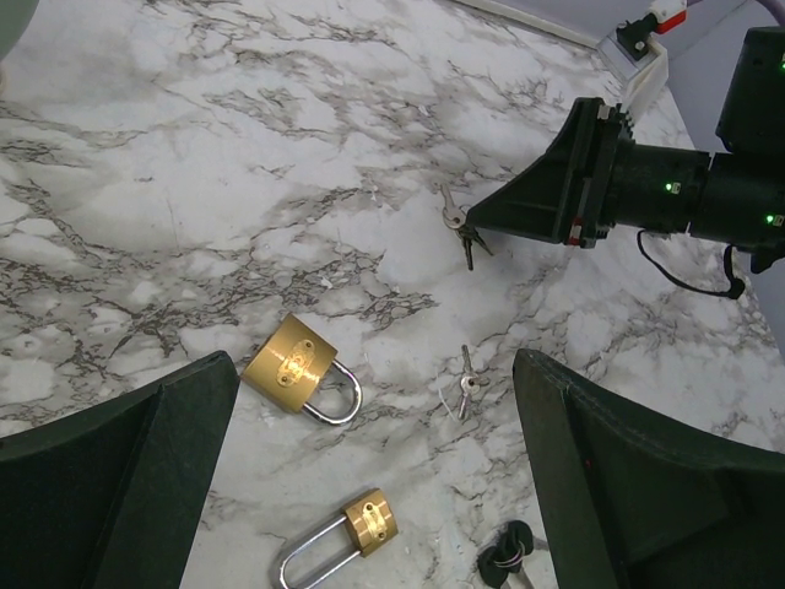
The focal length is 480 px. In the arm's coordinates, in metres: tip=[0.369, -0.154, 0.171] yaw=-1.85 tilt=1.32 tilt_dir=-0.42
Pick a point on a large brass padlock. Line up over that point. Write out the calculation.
Large brass padlock: pixel (292, 366)
Where the gripper would land: (249, 429)
Error right in the picture ≈ 0.017 m
Error up in the picture ≈ 0.035 m
Picture right, in the arm's axes = (cos(yaw), sin(yaw)) = (cos(-1.85), sin(-1.85)) = (-0.276, -0.961)
Picture up, in the arm's axes = (-sin(yaw), cos(yaw)) = (0.961, -0.276)
Move = error right · picture right + error up · picture up = 0.017 · (-0.276, -0.961) + 0.035 · (0.961, -0.276) = (0.029, -0.026) m
Goal = tip + move = (0.369, -0.154) + (0.029, -0.026) = (0.398, -0.180) m
Distance to move = √(0.029² + (-0.026)²) = 0.039 m
Lined up before moving (within 0.02 m)? 0.039 ≥ 0.02, so no
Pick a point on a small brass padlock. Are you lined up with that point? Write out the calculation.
Small brass padlock: pixel (368, 522)
Where the gripper would land: (249, 429)
Error right in the picture ≈ 0.073 m
Error up in the picture ≈ -0.050 m
Picture right, in the arm's axes = (cos(yaw), sin(yaw)) = (cos(-1.85), sin(-1.85)) = (-0.276, -0.961)
Picture up, in the arm's axes = (-sin(yaw), cos(yaw)) = (0.961, -0.276)
Move = error right · picture right + error up · picture up = 0.073 · (-0.276, -0.961) + (-0.050) · (0.961, -0.276) = (-0.068, -0.056) m
Goal = tip + move = (0.369, -0.154) + (-0.068, -0.056) = (0.301, -0.210) m
Distance to move = √((-0.068)² + (-0.056)²) = 0.088 m
Lined up (within 0.02 m)? 0.088 ≥ 0.02, so no
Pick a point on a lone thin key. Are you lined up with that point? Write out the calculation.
Lone thin key: pixel (466, 383)
Where the gripper would land: (249, 429)
Error right in the picture ≈ 0.156 m
Error up in the picture ≈ 0.044 m
Picture right, in the arm's axes = (cos(yaw), sin(yaw)) = (cos(-1.85), sin(-1.85)) = (-0.276, -0.961)
Picture up, in the arm's axes = (-sin(yaw), cos(yaw)) = (0.961, -0.276)
Move = error right · picture right + error up · picture up = 0.156 · (-0.276, -0.961) + 0.044 · (0.961, -0.276) = (-0.001, -0.162) m
Goal = tip + move = (0.369, -0.154) + (-0.001, -0.162) = (0.368, -0.316) m
Distance to move = √((-0.001)² + (-0.162)²) = 0.162 m
Lined up (within 0.02 m)? 0.162 ≥ 0.02, so no
